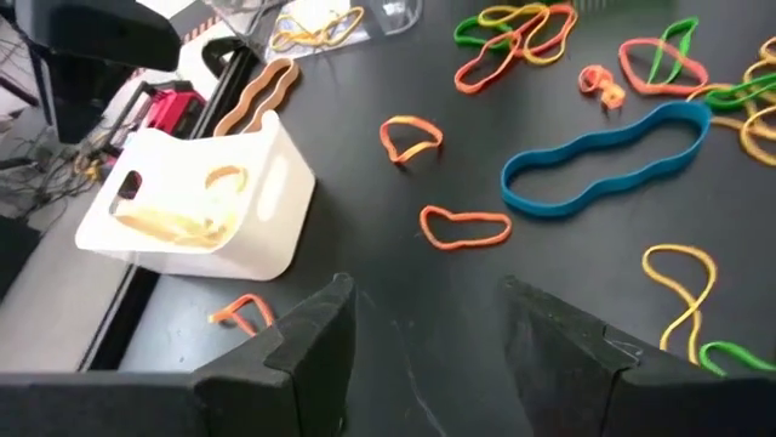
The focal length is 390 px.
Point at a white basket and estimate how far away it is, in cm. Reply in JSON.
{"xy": [173, 162], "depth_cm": 42.7}
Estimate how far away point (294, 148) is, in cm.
35.9
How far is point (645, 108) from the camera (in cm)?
30.9
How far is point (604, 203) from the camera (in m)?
0.285
